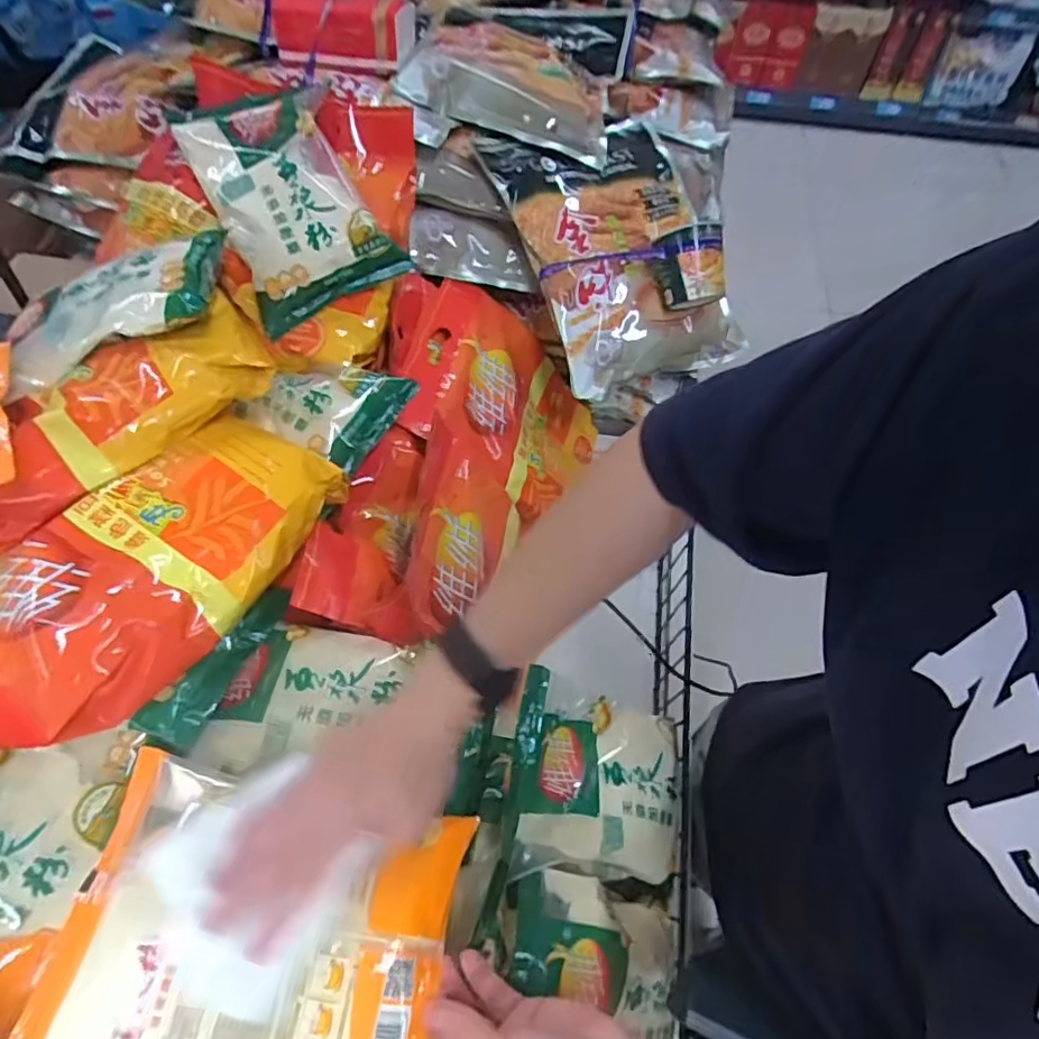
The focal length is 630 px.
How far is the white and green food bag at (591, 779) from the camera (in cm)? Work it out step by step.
Endpoints: (556, 675), (556, 866)
Physical size ≈ 16.6 cm
Size in the image = 866 − 675 = 191 px
Depth = focal length × physical size ÷ size in the image = 630 × 16.6 ÷ 191 = 54.8 cm
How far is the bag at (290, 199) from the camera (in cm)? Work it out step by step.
Endpoints: (239, 99), (339, 299)
Physical size ≈ 22.2 cm
Size in the image = √((339 − 239)² + (299 − 99)²) = 224 px
Depth = focal length × physical size ÷ size in the image = 630 × 22.2 ÷ 224 = 62.4 cm
